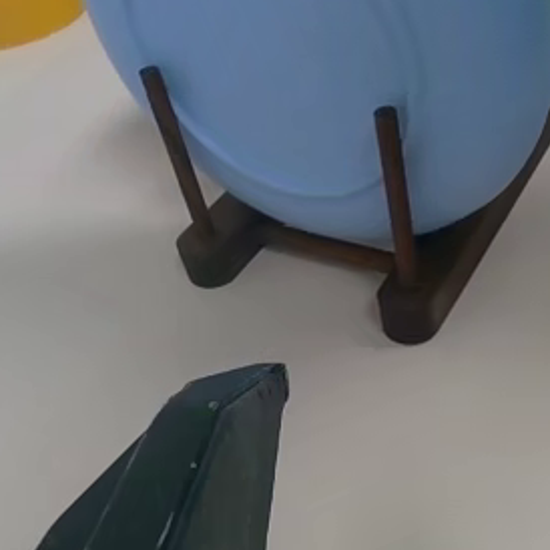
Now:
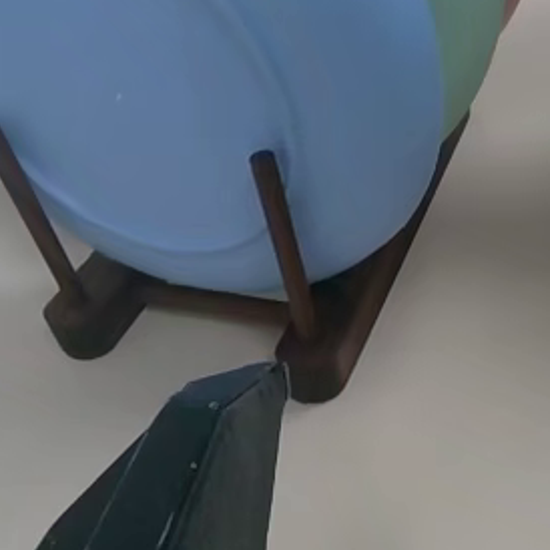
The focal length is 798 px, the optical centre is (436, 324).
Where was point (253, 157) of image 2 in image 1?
[377, 112]
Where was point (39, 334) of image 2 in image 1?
[170, 262]
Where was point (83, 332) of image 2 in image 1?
[208, 263]
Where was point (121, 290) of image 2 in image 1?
[244, 228]
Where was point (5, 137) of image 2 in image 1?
[163, 81]
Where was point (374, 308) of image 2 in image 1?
[471, 264]
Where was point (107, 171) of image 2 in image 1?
[247, 117]
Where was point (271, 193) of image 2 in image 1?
[390, 146]
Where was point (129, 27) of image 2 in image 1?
out of view
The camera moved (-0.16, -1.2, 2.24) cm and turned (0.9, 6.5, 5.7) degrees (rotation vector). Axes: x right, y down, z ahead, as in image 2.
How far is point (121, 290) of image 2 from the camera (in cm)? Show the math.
Same point in image 1: (244, 228)
Lens distortion: small
With the camera's turn undone = (244, 228) rotated by (-0.9, -6.5, -5.7) degrees = (137, 262)
Disparity in y = 262 - 290 = -28 px
Pixels from centre = 262 - 324 = -62 px
Depth = (focal length * move down - pixels from centre * move ahead) / disparity = (798 * (-1.2) - (-62) * 2.24) / (-28) = (-957.6 - (-138.88)) / (-28) = -818.72 / (-28) = 29.2 cm
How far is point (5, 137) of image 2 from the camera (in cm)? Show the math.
Same point in image 1: (163, 81)
Lens distortion: too large to triangulate
Depth by eye ≈ 24.0 cm
